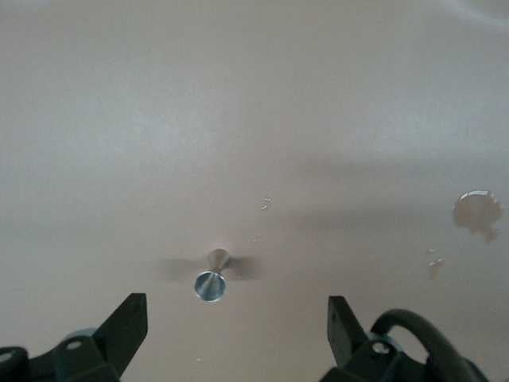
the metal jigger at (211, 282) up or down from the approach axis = down
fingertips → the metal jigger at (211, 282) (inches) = 12.9
